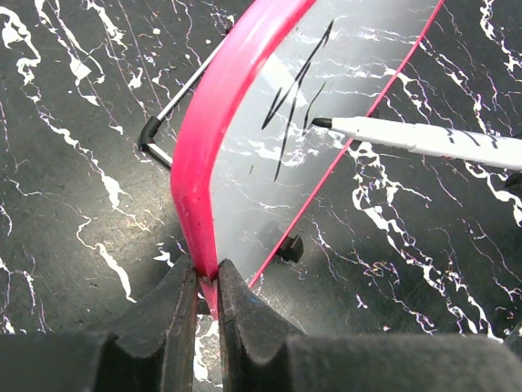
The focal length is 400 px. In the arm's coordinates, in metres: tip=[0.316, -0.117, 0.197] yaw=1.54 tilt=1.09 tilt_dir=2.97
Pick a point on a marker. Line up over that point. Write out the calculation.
Marker: at (510, 153)
Spot straight below the gripper: (153, 280)
Gap right in the picture ≈ 0.092 m
Gap up in the picture ≈ 0.034 m
Picture right, in the arm's axes = (cos(yaw), sin(yaw)) = (cos(1.54), sin(1.54)) = (0.031, 1.000)
Picture up, in the arm's axes = (-sin(yaw), cos(yaw)) = (-1.000, 0.031)
Move = gap right * picture right + gap up * picture up = 0.092 * (0.031, 1.000) + 0.034 * (-1.000, 0.031) = (-0.031, 0.093) m
Target = tip + move = (0.316, -0.117) + (-0.031, 0.093) = (0.285, -0.024) m
Distance to move = sqrt((-0.031)^2 + 0.093^2) = 0.098 m
Lined up before the move (within 0.02 m)? 0.098 >= 0.02, so no
